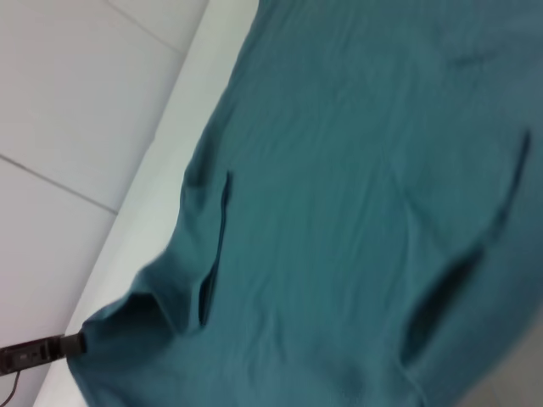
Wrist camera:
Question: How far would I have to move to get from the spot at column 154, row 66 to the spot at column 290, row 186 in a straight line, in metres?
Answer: Straight line: 0.758 m.

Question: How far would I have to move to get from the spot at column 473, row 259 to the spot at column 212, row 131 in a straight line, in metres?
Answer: Straight line: 0.457 m.

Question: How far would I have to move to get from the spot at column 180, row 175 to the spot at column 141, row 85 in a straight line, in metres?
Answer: Straight line: 0.403 m.

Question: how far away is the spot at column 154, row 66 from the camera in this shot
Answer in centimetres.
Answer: I'd say 109.7 cm.

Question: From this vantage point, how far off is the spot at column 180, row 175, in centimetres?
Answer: Estimated at 75.6 cm.

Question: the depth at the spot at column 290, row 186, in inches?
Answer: About 17.6 in from the camera.

